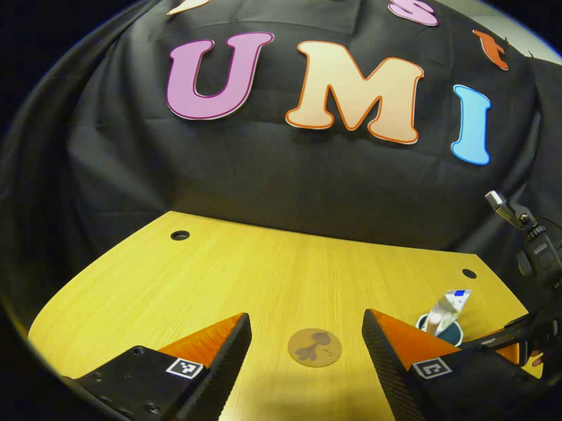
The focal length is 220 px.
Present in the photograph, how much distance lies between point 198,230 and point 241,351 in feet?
1.801

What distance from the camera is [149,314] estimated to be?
28.5 cm

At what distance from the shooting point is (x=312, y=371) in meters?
0.225

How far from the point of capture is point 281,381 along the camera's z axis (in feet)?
0.679

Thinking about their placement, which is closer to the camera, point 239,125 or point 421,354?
point 421,354

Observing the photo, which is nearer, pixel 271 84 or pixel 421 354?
pixel 421 354

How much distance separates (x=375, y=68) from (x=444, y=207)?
1.716ft

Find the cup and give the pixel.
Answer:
[451, 331]

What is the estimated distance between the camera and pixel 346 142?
1.743 feet

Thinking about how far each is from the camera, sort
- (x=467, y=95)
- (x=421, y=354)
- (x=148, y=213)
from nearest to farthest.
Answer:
(x=421, y=354) < (x=467, y=95) < (x=148, y=213)

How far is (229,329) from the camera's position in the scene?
0.374ft

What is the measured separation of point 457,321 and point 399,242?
0.380 meters

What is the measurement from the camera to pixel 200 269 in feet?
1.448

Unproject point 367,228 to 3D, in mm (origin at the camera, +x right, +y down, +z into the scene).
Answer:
(265, 64, 636)

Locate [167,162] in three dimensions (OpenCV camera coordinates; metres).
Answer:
(-0.367, -0.176, 0.621)

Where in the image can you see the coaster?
(315, 346)

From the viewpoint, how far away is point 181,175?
637 mm

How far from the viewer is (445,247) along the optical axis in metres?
0.620

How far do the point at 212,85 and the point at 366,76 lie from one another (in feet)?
1.361
